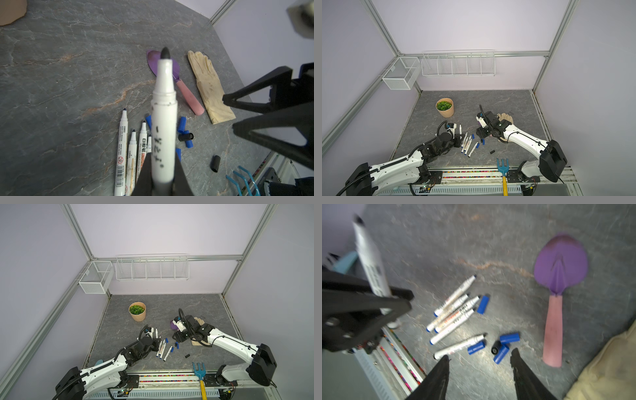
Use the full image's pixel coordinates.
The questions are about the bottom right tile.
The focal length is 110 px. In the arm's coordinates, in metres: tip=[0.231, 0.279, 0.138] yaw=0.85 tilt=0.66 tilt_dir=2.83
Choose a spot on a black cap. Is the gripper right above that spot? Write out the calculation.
Black cap: at (495, 349)
Where the gripper would land: (498, 334)
Offset right in the picture ≈ -0.005 m
Offset up in the picture ≈ -0.023 m
Picture right, in the arm's axes = (cos(yaw), sin(yaw)) = (cos(0.85), sin(0.85)) = (0.660, 0.751)
Picture up, in the arm's axes = (-sin(yaw), cos(yaw)) = (-0.751, 0.660)
Move = offset right × picture right + offset up × picture up = -0.005 × (0.660, 0.751) + (-0.023) × (-0.751, 0.660) = (0.014, -0.019) m
Target = tip + move = (0.231, 0.279) + (0.014, -0.019) = (0.245, 0.260) m
Distance to move = √(0.014² + (-0.019)²) = 0.024 m
Lined up (within 0.02 m)? 0.024 ≥ 0.02, so no
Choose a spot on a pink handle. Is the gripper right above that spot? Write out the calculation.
Pink handle: at (553, 331)
Where the gripper would land: (498, 334)
Offset right in the picture ≈ 0.086 m
Offset up in the picture ≈ 0.011 m
Picture right, in the arm's axes = (cos(yaw), sin(yaw)) = (cos(0.85), sin(0.85)) = (0.660, 0.751)
Picture up, in the arm's axes = (-sin(yaw), cos(yaw)) = (-0.751, 0.660)
Move = offset right × picture right + offset up × picture up = 0.086 × (0.660, 0.751) + 0.011 × (-0.751, 0.660) = (0.048, 0.072) m
Target = tip + move = (0.231, 0.279) + (0.048, 0.072) = (0.279, 0.351) m
Distance to move = √(0.048² + 0.072²) = 0.087 m
Lined up (within 0.02 m)? 0.087 ≥ 0.02, so no
